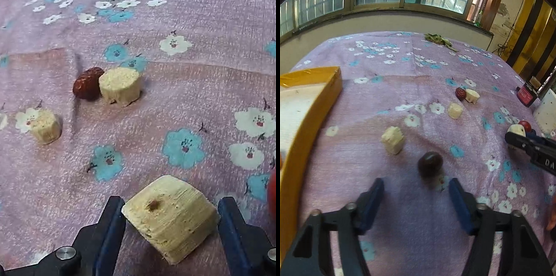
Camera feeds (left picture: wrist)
Tell me the width of the large pale cube-like chunk at (171, 215) in the real world. Answer: 2.9cm
Estimate, in the real 3D scene, the distance from the large pale cube-like chunk at (171, 215) to the red date at (86, 81). Answer: 11.8cm
